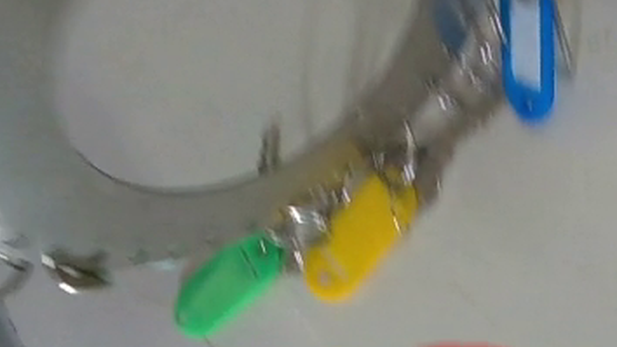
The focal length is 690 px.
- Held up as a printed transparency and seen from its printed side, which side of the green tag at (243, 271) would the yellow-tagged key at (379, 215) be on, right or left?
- Right
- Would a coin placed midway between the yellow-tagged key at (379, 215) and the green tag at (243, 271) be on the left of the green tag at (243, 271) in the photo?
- No
